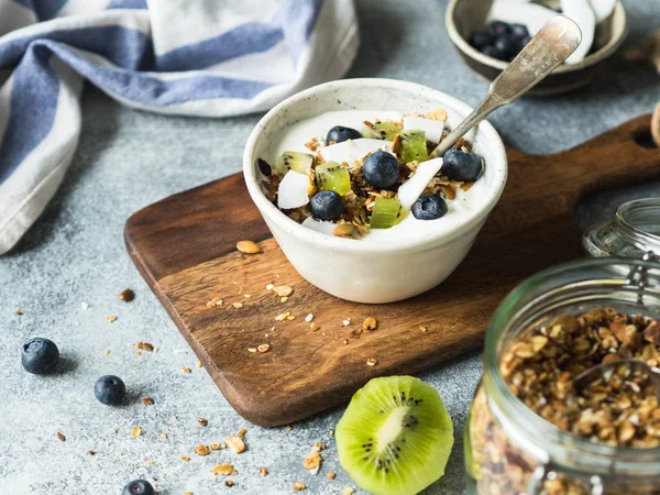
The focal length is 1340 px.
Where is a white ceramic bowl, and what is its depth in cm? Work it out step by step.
Pixel: (360, 255)
Edge pixels: (307, 90), (428, 288)
Apparent span = sqrt((428 - 307)**2 + (288 - 90)**2) = 232 px
Real span ~ 11.0 cm
Depth = focal length * real span / apparent span = 1340 * 11.0 / 232 = 63.5 cm
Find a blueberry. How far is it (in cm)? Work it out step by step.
Pixel: (461, 165)
Edge pixels: (442, 162), (480, 168)
Apparent span = sqrt((480 - 442)**2 + (168 - 162)**2) = 38 px
Real span ~ 1.8 cm
Depth = focal length * real span / apparent span = 1340 * 1.8 / 38 = 63.5 cm
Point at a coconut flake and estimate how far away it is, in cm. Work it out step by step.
Pixel: (354, 150)
Edge pixels: (321, 155), (391, 143)
Apparent span = sqrt((391 - 321)**2 + (155 - 143)**2) = 71 px
Real span ~ 3.4 cm
Depth = focal length * real span / apparent span = 1340 * 3.4 / 71 = 64.2 cm
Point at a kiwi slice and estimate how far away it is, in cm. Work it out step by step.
Pixel: (382, 130)
Edge pixels: (362, 133), (400, 128)
Apparent span = sqrt((400 - 362)**2 + (133 - 128)**2) = 38 px
Real span ~ 1.9 cm
Depth = focal length * real span / apparent span = 1340 * 1.9 / 38 = 67.0 cm
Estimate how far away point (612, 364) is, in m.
0.548
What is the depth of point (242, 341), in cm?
64.3
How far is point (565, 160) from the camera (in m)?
0.733
